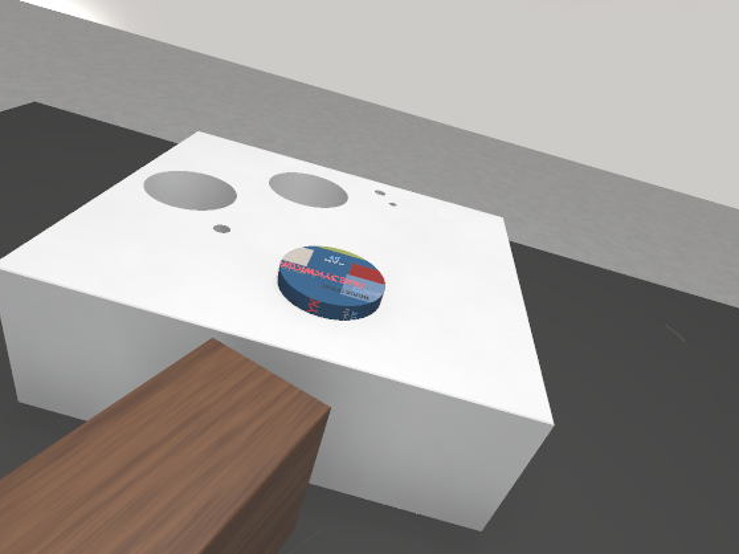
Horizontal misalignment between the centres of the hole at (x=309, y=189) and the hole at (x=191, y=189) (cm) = 6.9
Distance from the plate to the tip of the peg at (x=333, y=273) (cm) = 0.7
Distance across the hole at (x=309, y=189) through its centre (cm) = 4.7
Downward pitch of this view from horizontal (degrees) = 30
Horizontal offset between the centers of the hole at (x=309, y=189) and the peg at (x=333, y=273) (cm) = 10.3
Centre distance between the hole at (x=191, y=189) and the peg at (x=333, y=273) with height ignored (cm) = 10.1
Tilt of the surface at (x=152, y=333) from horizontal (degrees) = 90
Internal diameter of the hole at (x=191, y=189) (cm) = 4.6
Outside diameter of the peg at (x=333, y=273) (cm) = 4.6
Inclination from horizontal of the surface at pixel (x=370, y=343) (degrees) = 0
